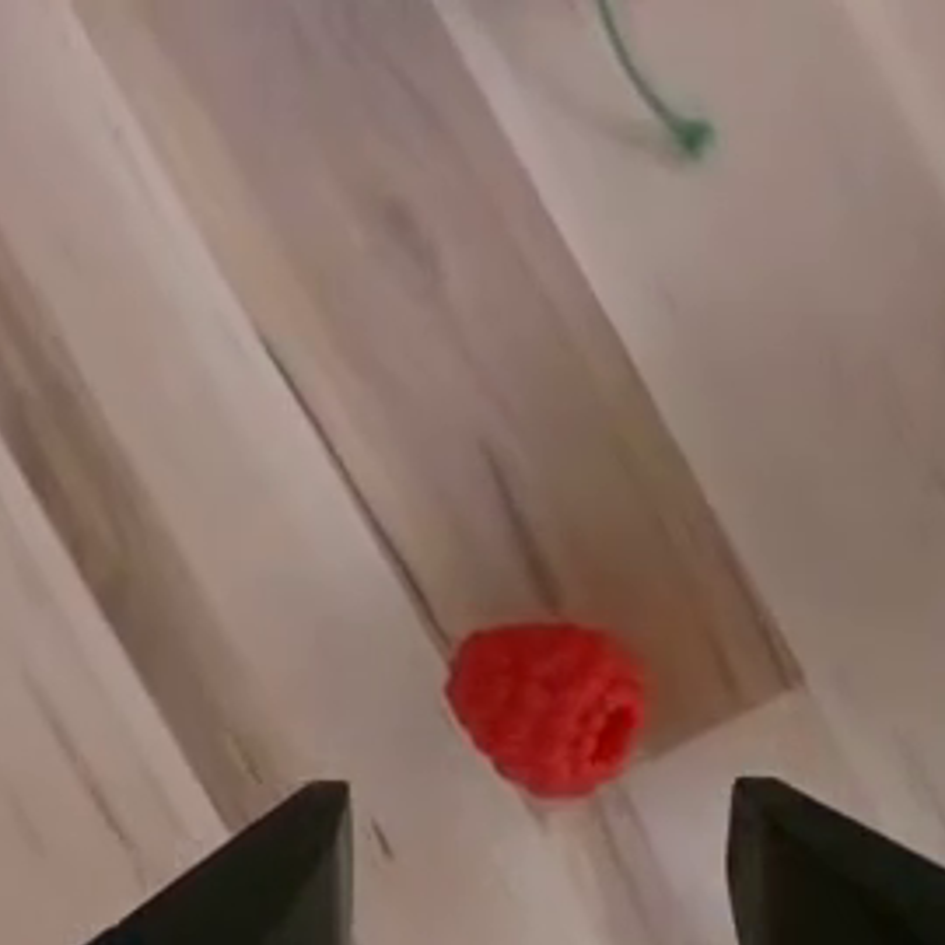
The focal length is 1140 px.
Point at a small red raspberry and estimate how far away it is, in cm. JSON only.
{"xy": [547, 705], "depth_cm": 14.5}
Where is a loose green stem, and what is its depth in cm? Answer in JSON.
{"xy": [656, 103], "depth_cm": 14.9}
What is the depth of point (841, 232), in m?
0.15
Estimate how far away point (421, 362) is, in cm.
16.0
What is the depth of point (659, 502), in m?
0.16
